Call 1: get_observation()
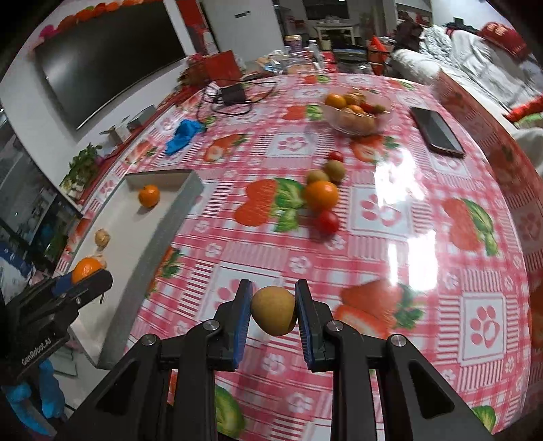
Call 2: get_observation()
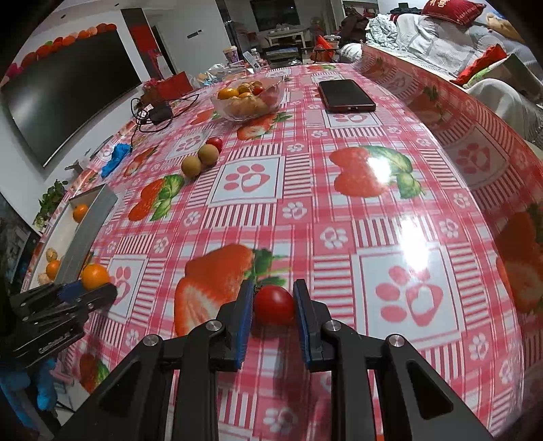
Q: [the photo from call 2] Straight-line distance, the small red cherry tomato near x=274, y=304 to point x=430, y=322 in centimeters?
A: About 9.6 cm apart.
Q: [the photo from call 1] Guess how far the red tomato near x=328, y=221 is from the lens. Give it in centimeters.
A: Its depth is about 18.9 cm.
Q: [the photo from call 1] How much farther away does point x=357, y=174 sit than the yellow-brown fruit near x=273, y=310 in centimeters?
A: My estimate is 14.2 cm.
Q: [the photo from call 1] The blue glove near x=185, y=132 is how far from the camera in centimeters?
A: Its depth is about 39.0 cm.
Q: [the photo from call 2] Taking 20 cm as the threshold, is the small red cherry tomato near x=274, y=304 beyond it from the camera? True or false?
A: false
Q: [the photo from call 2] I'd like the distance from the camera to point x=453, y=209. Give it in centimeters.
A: About 12.7 cm.
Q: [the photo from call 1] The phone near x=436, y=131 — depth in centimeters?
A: Its depth is about 24.9 cm.
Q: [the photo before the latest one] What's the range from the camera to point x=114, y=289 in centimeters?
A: It's roughly 21.6 cm from the lens.
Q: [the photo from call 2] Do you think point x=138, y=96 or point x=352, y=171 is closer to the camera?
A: Point x=352, y=171 is nearer the lens.
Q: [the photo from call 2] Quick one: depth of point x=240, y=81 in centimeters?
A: The camera is 30.8 cm from point x=240, y=81.
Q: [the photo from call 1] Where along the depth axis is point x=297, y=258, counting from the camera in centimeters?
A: 19.5 cm, roughly.
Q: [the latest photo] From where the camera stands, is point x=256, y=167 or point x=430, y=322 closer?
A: Point x=430, y=322 is closer to the camera.
